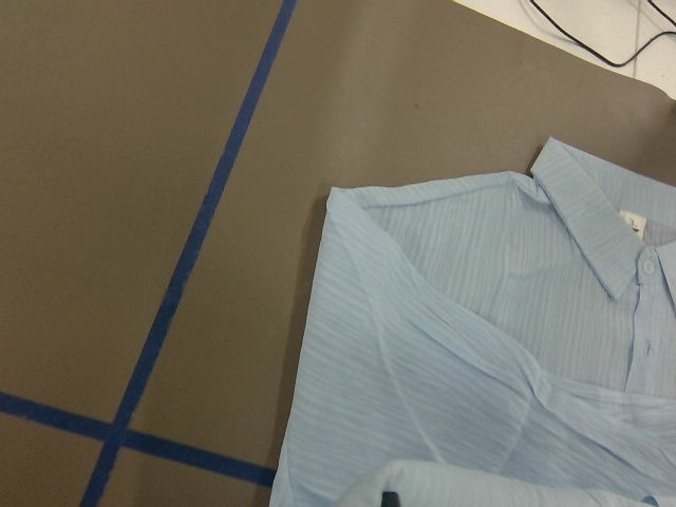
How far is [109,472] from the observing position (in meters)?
0.27

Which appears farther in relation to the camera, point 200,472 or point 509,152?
point 509,152

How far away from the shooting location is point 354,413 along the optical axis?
12.35 inches

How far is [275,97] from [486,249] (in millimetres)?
194

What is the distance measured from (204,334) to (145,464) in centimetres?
7.9

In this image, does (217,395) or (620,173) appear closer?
(217,395)

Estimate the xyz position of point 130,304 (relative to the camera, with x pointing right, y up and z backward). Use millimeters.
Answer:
(-127, -29, -299)

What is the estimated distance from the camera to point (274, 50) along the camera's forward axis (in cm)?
37.3

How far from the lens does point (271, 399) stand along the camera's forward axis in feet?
1.00

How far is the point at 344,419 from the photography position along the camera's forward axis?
0.31m

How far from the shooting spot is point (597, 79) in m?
0.45

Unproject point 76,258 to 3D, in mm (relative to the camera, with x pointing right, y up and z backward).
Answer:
(-159, -1, -299)

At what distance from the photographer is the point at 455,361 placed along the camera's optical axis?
340 mm

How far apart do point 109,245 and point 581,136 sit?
0.38m

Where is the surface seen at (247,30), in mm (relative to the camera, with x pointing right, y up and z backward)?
(-69, 171, -372)

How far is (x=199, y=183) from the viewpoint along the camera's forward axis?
0.33 m

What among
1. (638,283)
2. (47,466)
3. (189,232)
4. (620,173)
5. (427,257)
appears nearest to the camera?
(47,466)

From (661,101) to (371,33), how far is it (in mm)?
284

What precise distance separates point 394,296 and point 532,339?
11.0 centimetres

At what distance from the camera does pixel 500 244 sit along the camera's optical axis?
0.38 meters

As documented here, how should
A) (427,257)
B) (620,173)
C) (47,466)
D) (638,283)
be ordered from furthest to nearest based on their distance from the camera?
(620,173) → (638,283) → (427,257) → (47,466)

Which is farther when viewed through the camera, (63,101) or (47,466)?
(63,101)

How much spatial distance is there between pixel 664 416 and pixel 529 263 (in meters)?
0.15
